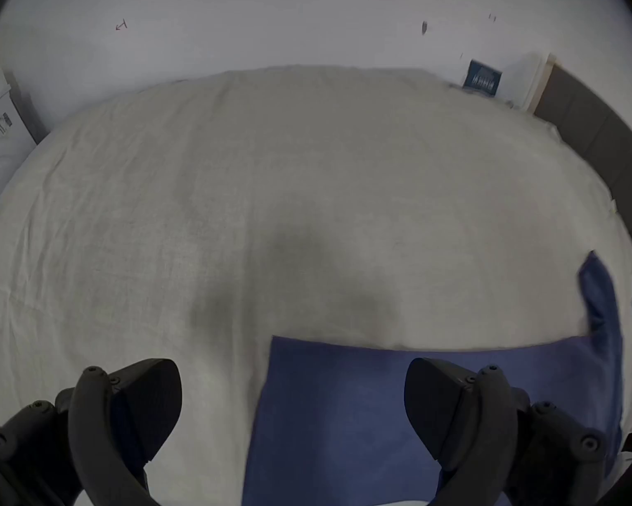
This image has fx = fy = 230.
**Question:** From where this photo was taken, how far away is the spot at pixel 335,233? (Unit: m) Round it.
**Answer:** 0.21 m.

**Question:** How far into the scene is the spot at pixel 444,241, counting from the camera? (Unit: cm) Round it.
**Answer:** 22 cm.

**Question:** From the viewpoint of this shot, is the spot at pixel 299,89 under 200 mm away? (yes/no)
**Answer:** No.

